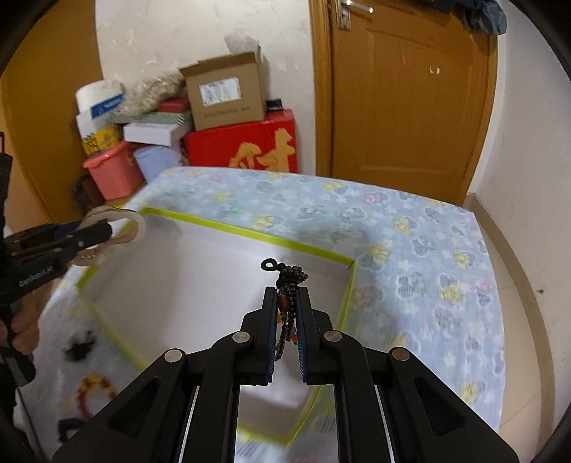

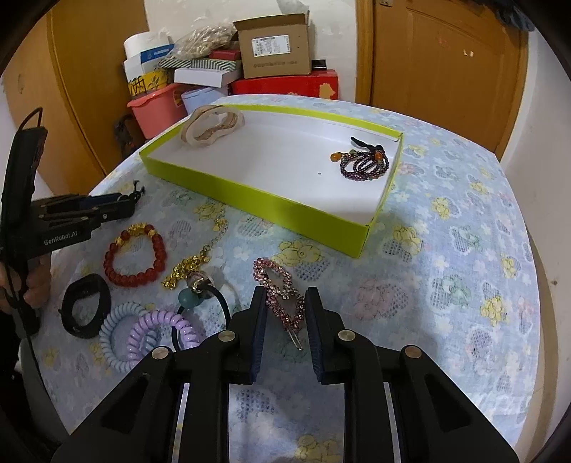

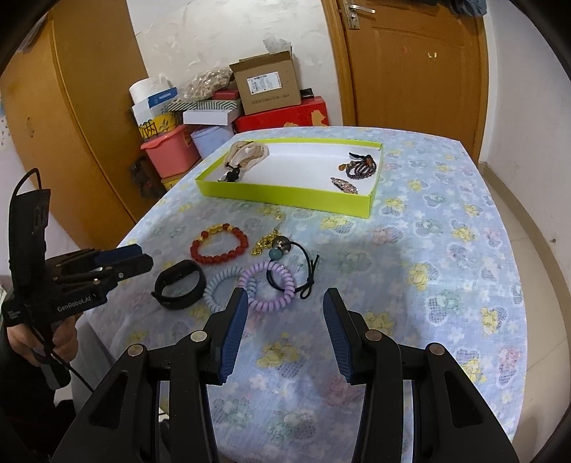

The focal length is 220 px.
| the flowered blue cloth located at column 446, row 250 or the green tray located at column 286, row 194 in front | flowered blue cloth |
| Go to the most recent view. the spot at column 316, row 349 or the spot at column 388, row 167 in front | spot at column 316, row 349 |
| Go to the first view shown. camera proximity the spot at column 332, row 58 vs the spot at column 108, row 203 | spot at column 332, row 58 |
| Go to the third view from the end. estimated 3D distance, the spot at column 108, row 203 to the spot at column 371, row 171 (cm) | 117 |
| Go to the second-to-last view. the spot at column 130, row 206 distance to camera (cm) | 19 |
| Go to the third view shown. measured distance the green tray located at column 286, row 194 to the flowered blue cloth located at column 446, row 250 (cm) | 20 |
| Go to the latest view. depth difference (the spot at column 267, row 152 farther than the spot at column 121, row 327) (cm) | 21 |
